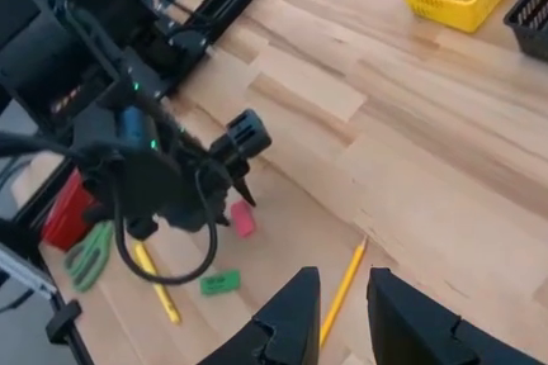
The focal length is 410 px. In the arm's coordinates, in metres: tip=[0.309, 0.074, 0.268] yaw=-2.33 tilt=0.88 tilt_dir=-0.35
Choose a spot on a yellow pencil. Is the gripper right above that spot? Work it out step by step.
Yellow pencil: at (360, 247)
Going straight down, the gripper lands at: (470, 363)
Offset right in the picture ≈ -0.088 m
Offset up in the picture ≈ 0.115 m
Picture right, in the arm's axes = (cos(yaw), sin(yaw)) = (cos(-2.33), sin(-2.33)) = (-0.688, -0.725)
Picture up, in the arm's axes = (-sin(yaw), cos(yaw)) = (0.725, -0.688)
Move = offset right × picture right + offset up × picture up = -0.088 × (-0.688, -0.725) + 0.115 × (0.725, -0.688) = (0.144, -0.015) m
New position = tip + move = (0.309, 0.074) + (0.144, -0.015) = (0.453, 0.059) m
Length of the move = √(0.144² + (-0.015)²) = 0.145 m
Lined up (within 0.02 m)? 0.145 ≥ 0.02, so no
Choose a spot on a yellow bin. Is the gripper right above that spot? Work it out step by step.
Yellow bin: at (462, 12)
Going straight down, the gripper lands at: (470, 363)
Offset right in the picture ≈ 0.051 m
Offset up in the picture ≈ 0.350 m
Picture right, in the arm's axes = (cos(yaw), sin(yaw)) = (cos(-2.33), sin(-2.33)) = (-0.688, -0.725)
Picture up, in the arm's axes = (-sin(yaw), cos(yaw)) = (0.725, -0.688)
Move = offset right × picture right + offset up × picture up = 0.051 × (-0.688, -0.725) + 0.350 × (0.725, -0.688) = (0.219, -0.278) m
New position = tip + move = (0.309, 0.074) + (0.219, -0.278) = (0.528, -0.204) m
Length of the move = √(0.219² + (-0.278)²) = 0.354 m
Lined up (within 0.02 m)? 0.354 ≥ 0.02, so no
